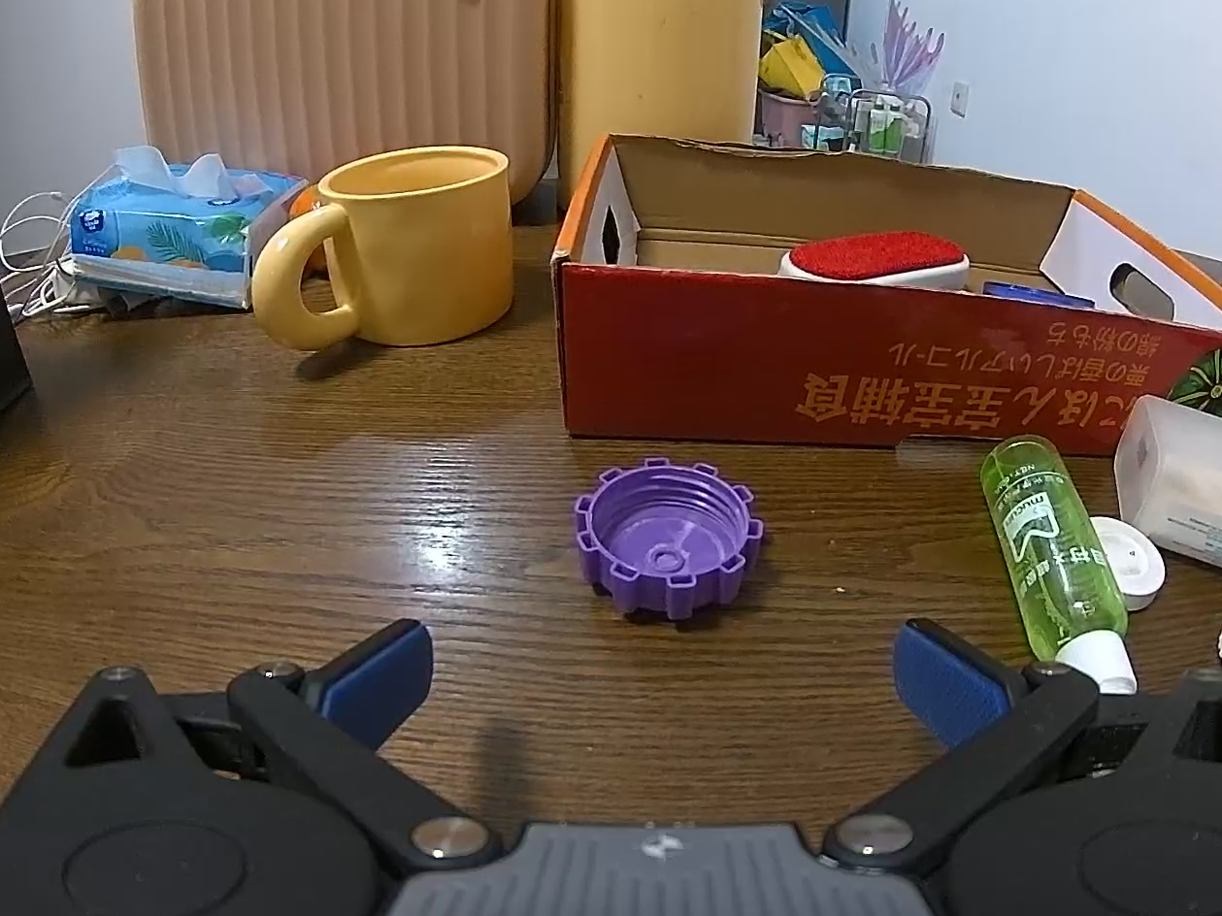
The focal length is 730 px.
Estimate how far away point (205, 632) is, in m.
0.186
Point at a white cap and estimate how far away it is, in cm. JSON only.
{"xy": [1096, 651], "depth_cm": 16.6}
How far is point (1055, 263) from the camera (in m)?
0.442
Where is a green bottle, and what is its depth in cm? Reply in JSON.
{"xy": [1064, 586], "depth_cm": 18.4}
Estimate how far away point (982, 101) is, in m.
1.529
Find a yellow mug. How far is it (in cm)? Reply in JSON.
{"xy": [412, 231], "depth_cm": 29.5}
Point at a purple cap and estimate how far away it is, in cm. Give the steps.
Pixel: (670, 538)
Edges: (576, 527), (757, 550)
Size in pixels = √((757 − 576)² + (550 − 527)²) = 182 px
Real size ≈ 5.2 cm
Distance from the camera = focal length × real size / size in pixels = 730 × 5.2 / 182 = 20.9 cm
